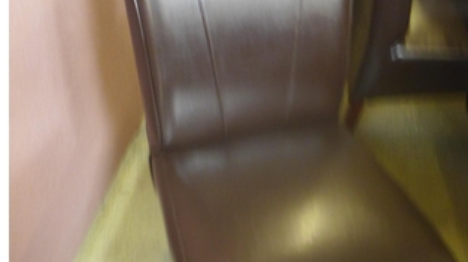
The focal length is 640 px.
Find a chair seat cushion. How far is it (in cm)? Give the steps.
Location: (292, 240)
Opposite edges: (167, 231), (450, 255)
Size in the image = √((450 - 167)² + (255 - 231)²) = 284 px
Physical size ≈ 45.8 cm
Depth = focal length × physical size / size in the image = 640 × 45.8 / 284 = 103.2 cm
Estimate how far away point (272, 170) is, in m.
1.15
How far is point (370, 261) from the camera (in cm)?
100.9
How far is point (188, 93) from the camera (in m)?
1.12
